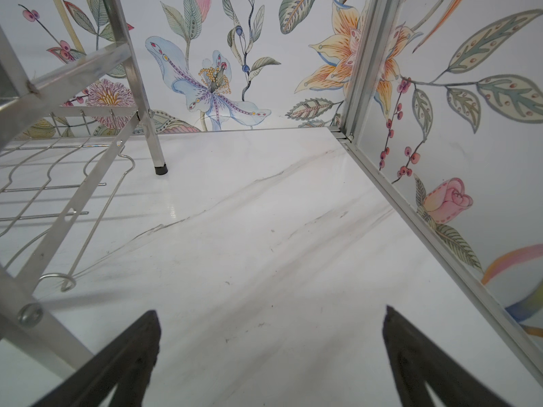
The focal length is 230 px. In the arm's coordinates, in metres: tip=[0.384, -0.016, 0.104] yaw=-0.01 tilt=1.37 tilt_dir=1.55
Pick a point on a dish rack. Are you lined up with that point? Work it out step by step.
Dish rack: at (34, 332)
Going straight down, the gripper lands at: (260, 391)
Offset right in the picture ≈ -0.110 m
Offset up in the picture ≈ 0.004 m
Picture right, in the arm's axes = (cos(yaw), sin(yaw)) = (cos(-0.01), sin(-0.01)) = (1.000, -0.010)
Picture up, in the arm's axes = (-sin(yaw), cos(yaw)) = (0.010, 1.000)
Move = offset right * picture right + offset up * picture up = -0.110 * (1.000, -0.010) + 0.004 * (0.010, 1.000) = (-0.110, 0.005) m
Target = tip + move = (0.384, -0.016) + (-0.110, 0.005) = (0.274, -0.011) m
Distance to move = sqrt((-0.110)^2 + 0.005^2) = 0.110 m
Lined up (within 0.02 m)? 0.110 >= 0.02, so no
